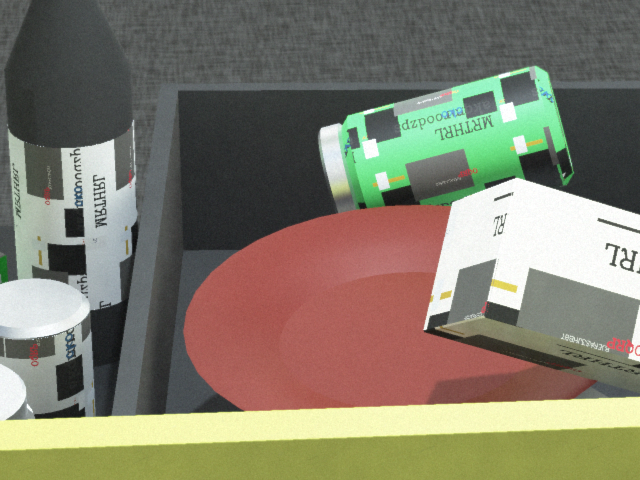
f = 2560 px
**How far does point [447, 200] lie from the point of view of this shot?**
1.56 metres

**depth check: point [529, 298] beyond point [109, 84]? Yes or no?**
no

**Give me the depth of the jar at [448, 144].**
1.54 metres

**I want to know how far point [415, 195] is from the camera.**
1.55 metres

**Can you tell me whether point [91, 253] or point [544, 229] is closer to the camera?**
point [544, 229]

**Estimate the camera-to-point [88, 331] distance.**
1.41 metres

